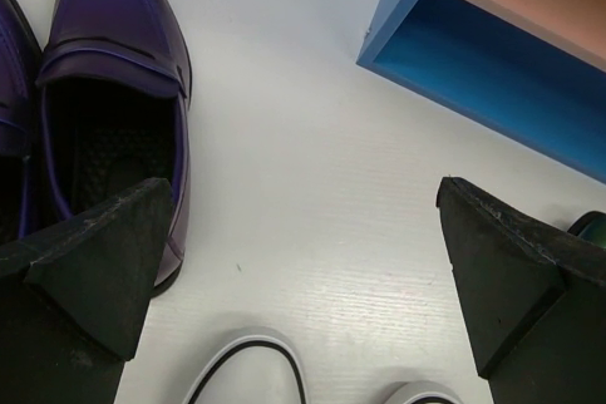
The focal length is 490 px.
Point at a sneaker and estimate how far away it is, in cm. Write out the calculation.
Position in the image: (249, 387)
Edge pixels: (197, 378), (303, 378)
Size in pixels = 303 - 197 = 106 px
True size ≈ 6.6 cm
Depth = focal length * true size / size in pixels = 490 * 6.6 / 106 = 30.5 cm
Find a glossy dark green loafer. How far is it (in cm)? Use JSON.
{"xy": [597, 227], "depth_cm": 41.8}
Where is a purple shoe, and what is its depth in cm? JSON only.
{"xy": [114, 79], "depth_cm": 30.1}
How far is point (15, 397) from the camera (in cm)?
7.7
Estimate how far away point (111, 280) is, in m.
0.109
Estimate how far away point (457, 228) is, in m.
0.135
